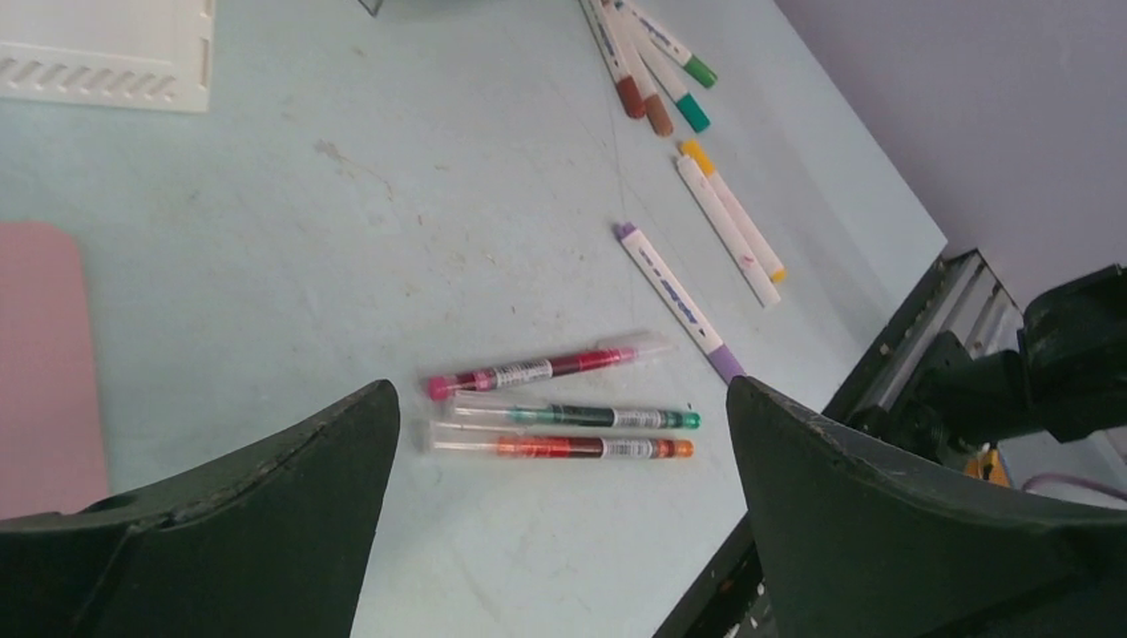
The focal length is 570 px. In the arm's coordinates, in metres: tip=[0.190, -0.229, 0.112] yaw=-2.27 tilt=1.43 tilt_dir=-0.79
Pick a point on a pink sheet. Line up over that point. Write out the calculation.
Pink sheet: at (52, 457)
Spot straight below the gripper: (427, 478)
Gap right in the image ≈ -0.116 m
Gap up in the image ≈ -0.009 m (measured in the arm's xy plane; from this camera angle, the point appears above the landing spot)
Image right, in the arm's axes = (cos(yaw), sin(yaw)) = (cos(-2.27), sin(-2.27)) = (-0.644, -0.765)
Image up, in the arm's axes = (-sin(yaw), cos(yaw)) = (0.765, -0.644)
Move = gap right · image right + gap up · image up = -0.116 · (-0.644, -0.765) + (-0.009) · (0.765, -0.644) = (0.068, 0.095) m
Target = tip + move = (0.190, -0.229) + (0.068, 0.095) = (0.258, -0.134) m
Distance to move = √(0.068² + 0.095²) = 0.117 m
Lined up before the move (within 0.02 m)? 0.117 ≥ 0.02, so no
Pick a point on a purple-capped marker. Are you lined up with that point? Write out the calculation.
Purple-capped marker: at (631, 238)
Spot straight below the gripper: (427, 478)
Gap right in the image ≈ 0.103 m
Gap up in the image ≈ 0.153 m
Image right, in the arm's axes = (cos(yaw), sin(yaw)) = (cos(-2.27), sin(-2.27)) = (-0.644, -0.765)
Image up, in the arm's axes = (-sin(yaw), cos(yaw)) = (0.765, -0.644)
Move = gap right · image right + gap up · image up = 0.103 · (-0.644, -0.765) + 0.153 · (0.765, -0.644) = (0.051, -0.177) m
Target = tip + move = (0.190, -0.229) + (0.051, -0.177) = (0.241, -0.406) m
Distance to move = √(0.051² + (-0.177)²) = 0.184 m
Lined up (within 0.02 m)? 0.184 ≥ 0.02, so no
